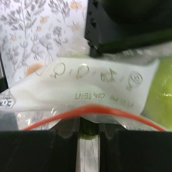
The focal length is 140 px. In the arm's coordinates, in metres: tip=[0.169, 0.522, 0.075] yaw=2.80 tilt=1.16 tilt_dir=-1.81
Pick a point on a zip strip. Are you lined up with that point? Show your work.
Zip strip: at (95, 110)
Going straight down, the gripper lands at: (90, 105)
Error right in the image ≈ 0.013 m
Error up in the image ≈ -0.009 m
Image right, in the arm's axes = (cos(yaw), sin(yaw)) = (cos(2.80), sin(2.80)) = (-0.942, 0.335)
Image up, in the arm's axes = (-sin(yaw), cos(yaw)) = (-0.335, -0.942)
Move = error right · image right + error up · image up = 0.013 · (-0.942, 0.335) + (-0.009) · (-0.335, -0.942) = (-0.009, 0.013) m
New position = tip + move = (0.169, 0.522) + (-0.009, 0.013) = (0.160, 0.535) m
Distance to move = √((-0.009)² + 0.013²) = 0.016 m
Lined up (within 0.02 m)? 0.016 < 0.02, so yes
